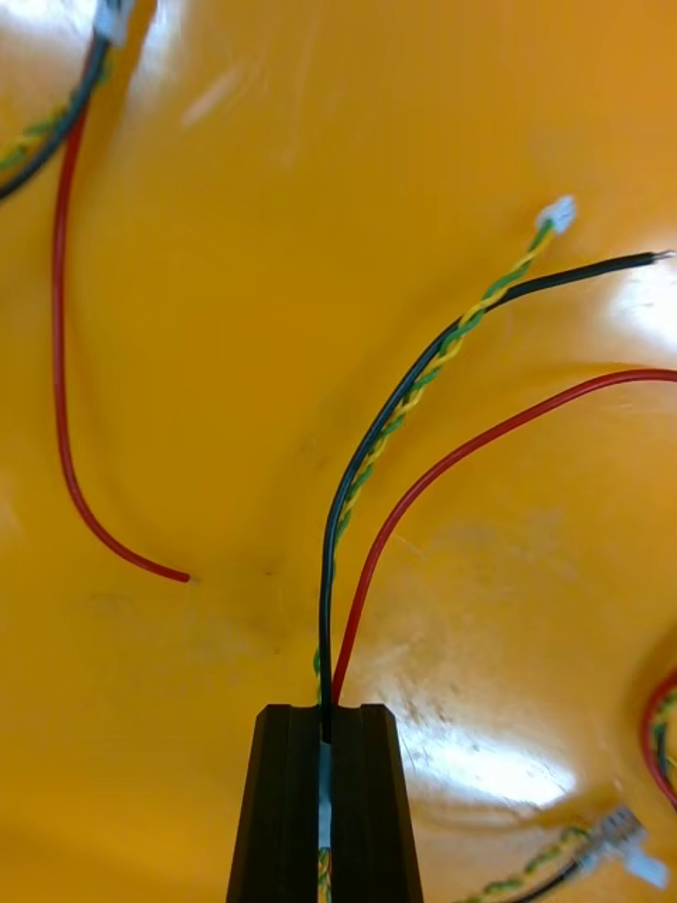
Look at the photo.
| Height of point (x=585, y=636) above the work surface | 0.00 m |
